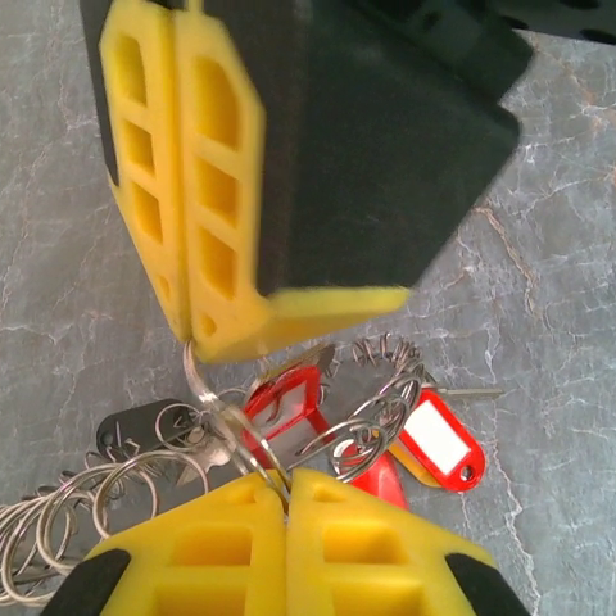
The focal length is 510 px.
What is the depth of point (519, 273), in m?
0.231
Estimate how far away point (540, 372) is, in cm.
21.2
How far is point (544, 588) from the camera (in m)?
0.182
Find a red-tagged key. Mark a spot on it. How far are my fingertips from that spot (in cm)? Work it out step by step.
Where the fingertips would meet: at (286, 496), depth ≈ 9.4 cm
Red-tagged key: at (438, 442), depth ≈ 19.3 cm
Ahead = object depth - fingertip depth = 19.3 - 9.4 = 9.9 cm
Right of the fingertips ≈ 6.0 cm
Down from the fingertips ≈ 1.6 cm
Total distance = √(ahead² + right² + down²) = √(9.9² + 6.0² + 1.6²) = 11.7 cm
